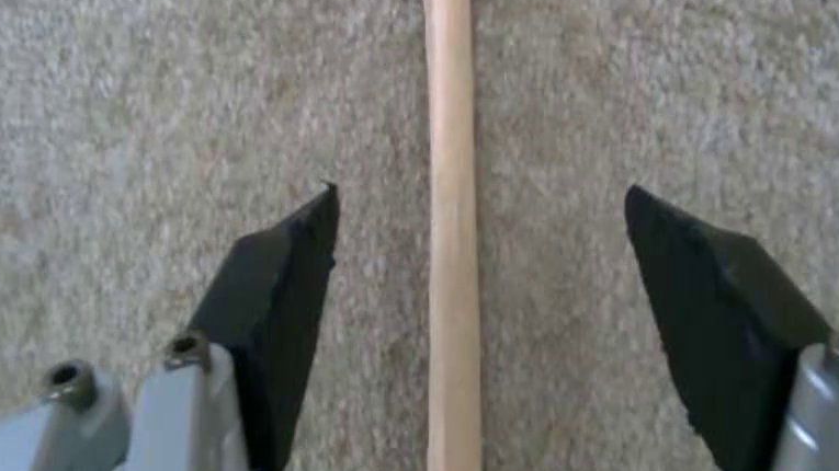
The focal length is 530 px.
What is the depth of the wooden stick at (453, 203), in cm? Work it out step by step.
Physical size ≈ 1.2 cm
Edges: (431, 204), (475, 203)
Apparent size = √((475 − 431)² + (204 − 203)²) = 44 px
Depth = focal length × physical size / apparent size = 530 × 1.2 / 44 = 14.5 cm
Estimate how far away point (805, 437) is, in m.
0.076
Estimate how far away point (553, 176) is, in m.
0.149
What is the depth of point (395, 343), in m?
0.148
